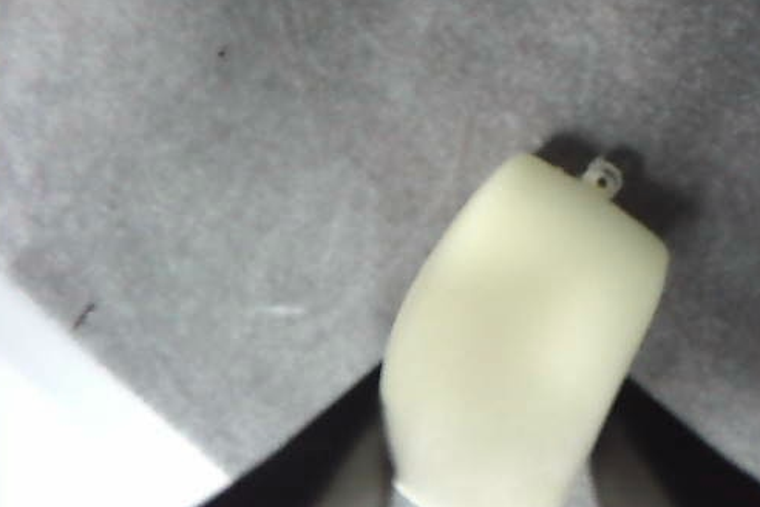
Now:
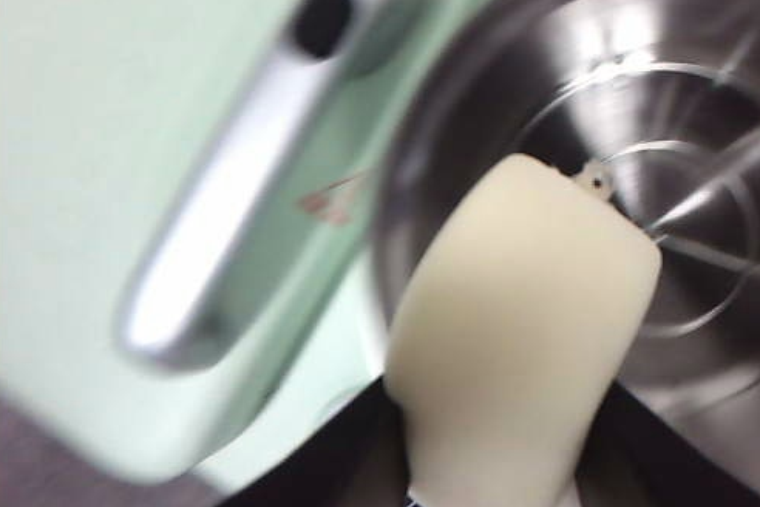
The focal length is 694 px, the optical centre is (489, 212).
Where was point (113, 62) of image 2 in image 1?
out of view
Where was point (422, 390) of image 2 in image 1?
moved
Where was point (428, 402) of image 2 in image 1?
moved
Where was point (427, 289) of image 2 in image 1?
moved
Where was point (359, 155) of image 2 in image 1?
out of view
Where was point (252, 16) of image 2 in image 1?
out of view
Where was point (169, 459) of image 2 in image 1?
out of view
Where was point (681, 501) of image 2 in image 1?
on the gripper
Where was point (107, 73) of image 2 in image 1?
out of view
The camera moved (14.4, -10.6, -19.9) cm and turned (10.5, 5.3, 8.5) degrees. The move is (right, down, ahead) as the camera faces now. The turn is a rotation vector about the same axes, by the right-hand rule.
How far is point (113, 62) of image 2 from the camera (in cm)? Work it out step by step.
Match in image 1: out of view, so can't triangulate
Depth: about 22.6 cm
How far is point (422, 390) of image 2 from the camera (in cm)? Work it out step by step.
Match in image 1: it moved, so can't triangulate
Depth: about 9.9 cm
